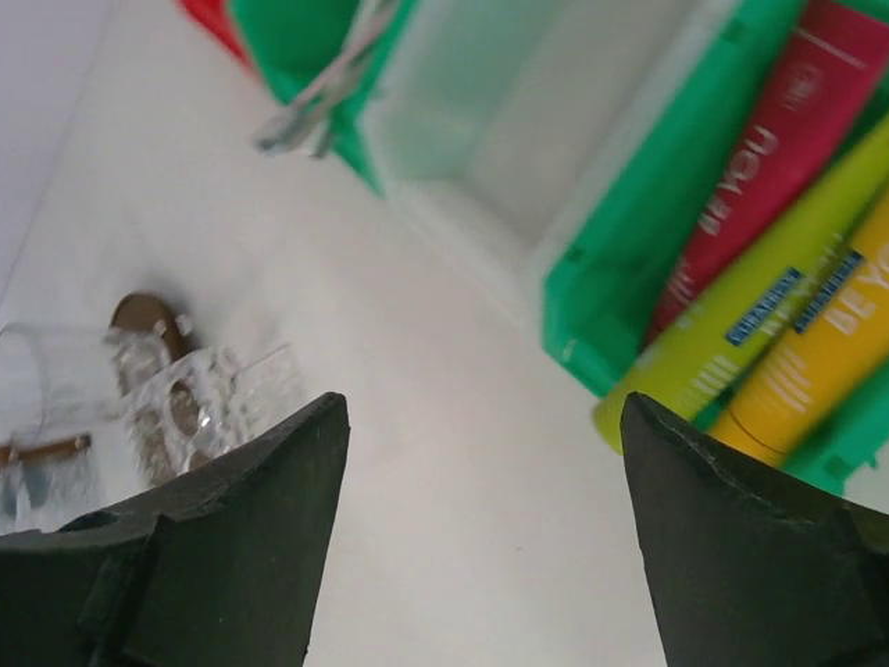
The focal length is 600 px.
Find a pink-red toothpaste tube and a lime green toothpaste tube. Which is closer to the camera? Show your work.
Pink-red toothpaste tube: pixel (839, 52), depth ≈ 17.9 cm
Lime green toothpaste tube: pixel (725, 330), depth ≈ 20.7 cm
Comparison: 17.9 < 20.7
Closer to the camera: pink-red toothpaste tube
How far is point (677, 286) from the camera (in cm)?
24.0
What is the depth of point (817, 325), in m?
0.20
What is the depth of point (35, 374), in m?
0.43
